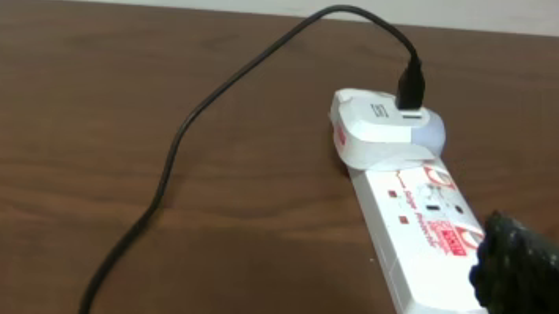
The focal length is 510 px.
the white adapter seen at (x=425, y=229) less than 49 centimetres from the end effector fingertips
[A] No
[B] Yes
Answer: [B]
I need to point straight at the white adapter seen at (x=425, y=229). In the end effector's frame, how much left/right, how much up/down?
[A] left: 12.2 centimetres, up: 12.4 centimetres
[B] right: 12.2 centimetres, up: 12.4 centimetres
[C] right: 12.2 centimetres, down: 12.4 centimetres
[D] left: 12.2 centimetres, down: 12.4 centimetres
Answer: [C]
